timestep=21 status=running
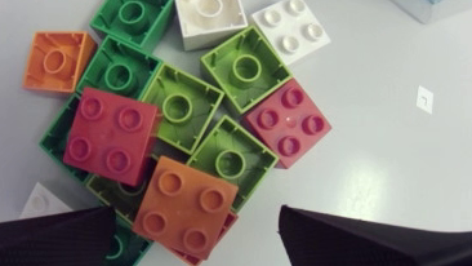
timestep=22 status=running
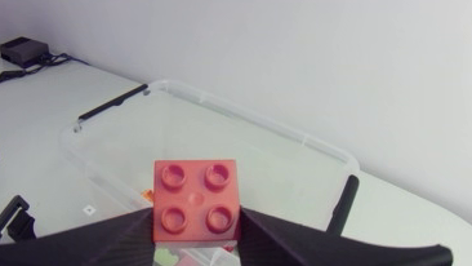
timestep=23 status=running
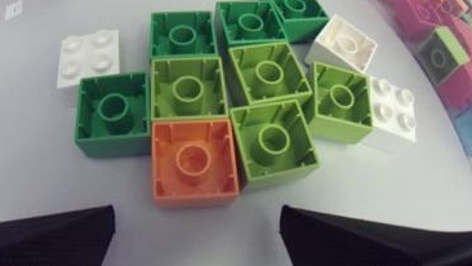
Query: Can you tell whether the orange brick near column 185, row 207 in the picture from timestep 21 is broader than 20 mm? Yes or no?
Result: yes
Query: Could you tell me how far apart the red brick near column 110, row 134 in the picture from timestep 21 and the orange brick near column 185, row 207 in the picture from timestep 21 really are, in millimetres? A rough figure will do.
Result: 39 mm
